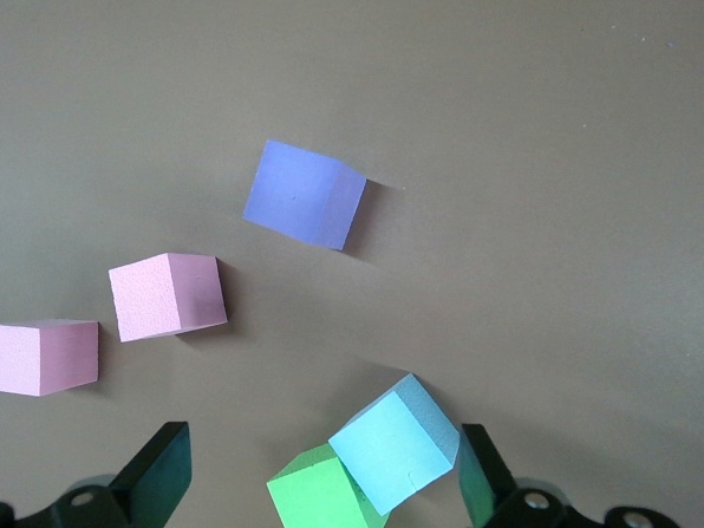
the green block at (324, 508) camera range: 0.31 m
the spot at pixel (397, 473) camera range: 0.29 m
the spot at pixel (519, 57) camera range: 0.33 m
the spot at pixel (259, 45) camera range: 0.40 m
